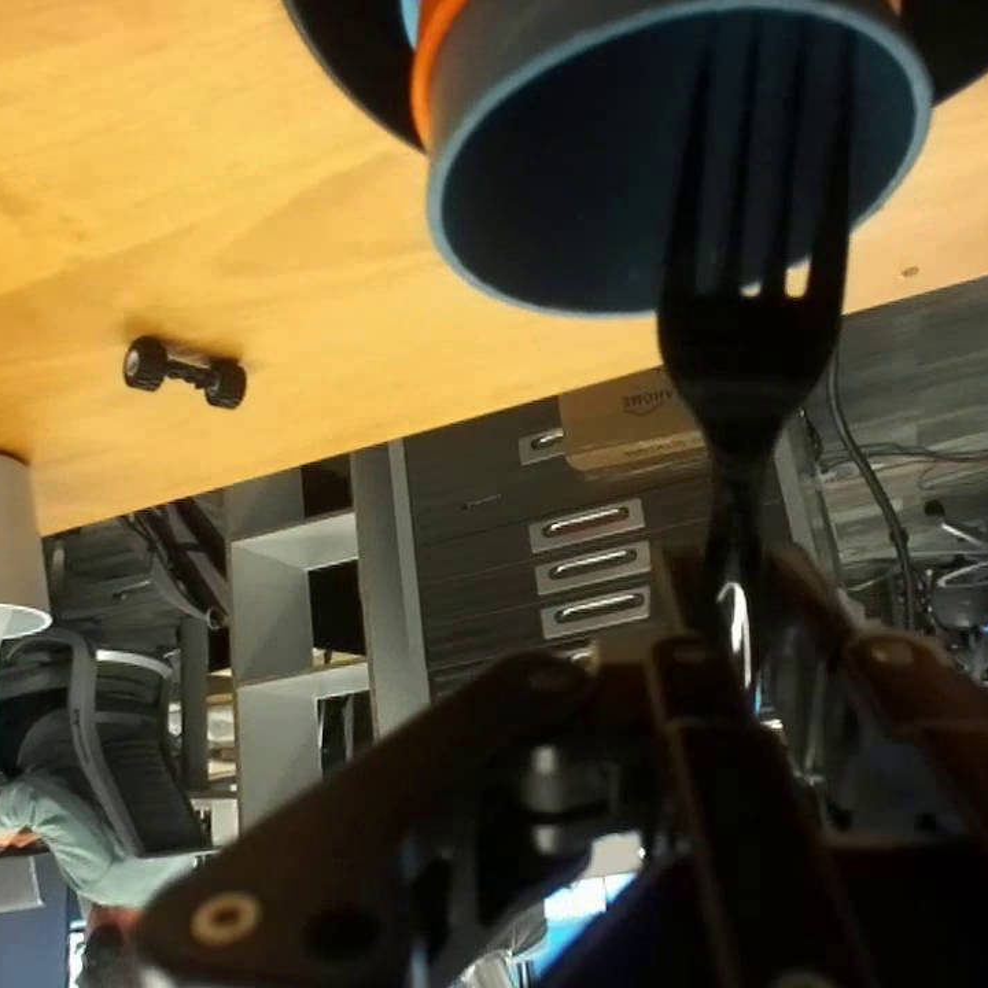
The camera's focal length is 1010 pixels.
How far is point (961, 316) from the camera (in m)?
2.15
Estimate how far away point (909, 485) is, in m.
3.24
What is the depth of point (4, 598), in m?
0.47
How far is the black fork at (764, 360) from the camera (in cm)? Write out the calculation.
True span ~ 2.6 cm
Edges: (659, 344), (823, 369)
Span in the image = sqrt((823 - 659)**2 + (369 - 344)**2) = 166 px
Depth = focal length * true span / span in the image = 1010 * 2.6 / 166 = 15.8 cm
